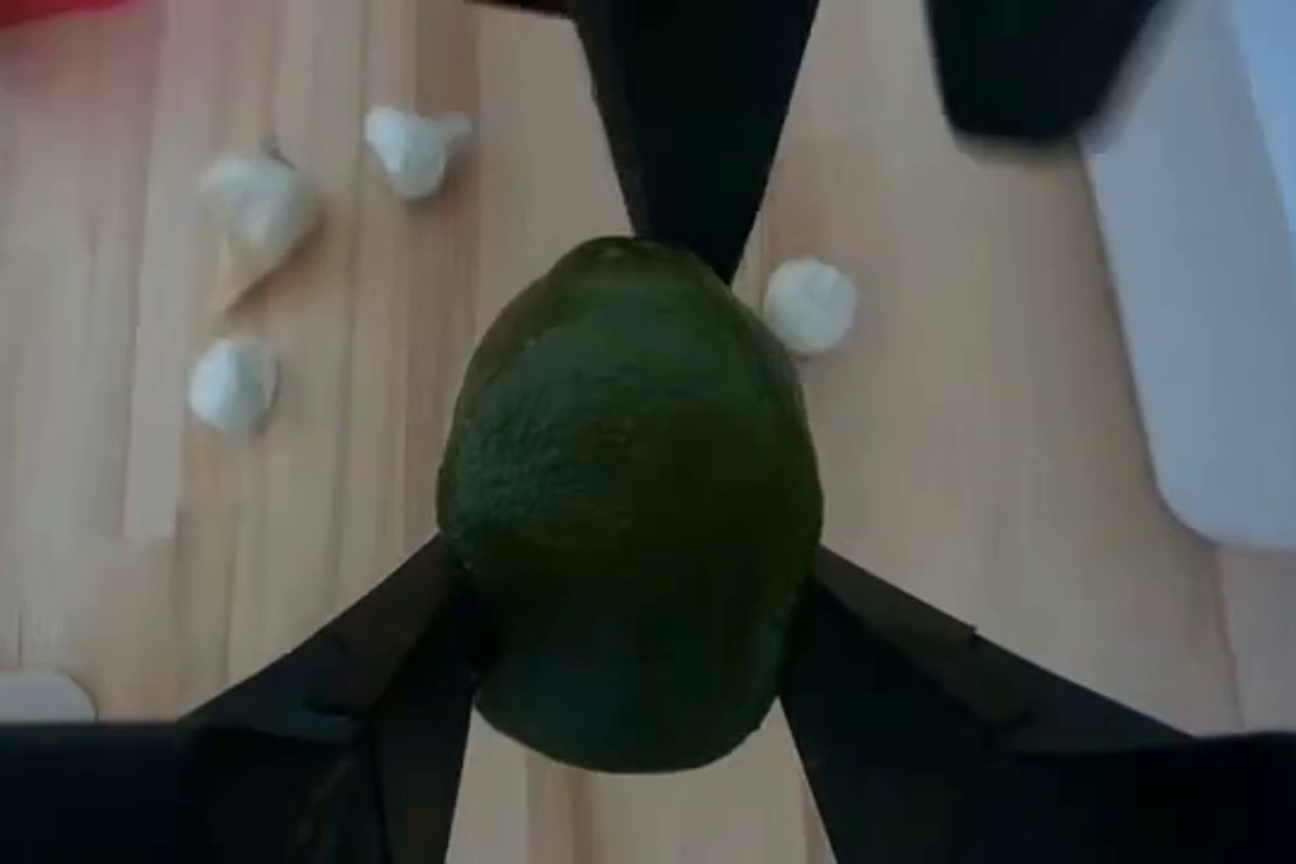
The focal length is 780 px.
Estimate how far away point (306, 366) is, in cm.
30.4
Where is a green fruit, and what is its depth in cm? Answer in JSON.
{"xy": [632, 483], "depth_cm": 8.7}
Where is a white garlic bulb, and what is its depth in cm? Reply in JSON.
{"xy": [411, 142], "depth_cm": 28.6}
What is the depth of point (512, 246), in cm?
30.2
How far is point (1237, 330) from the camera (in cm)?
21.3
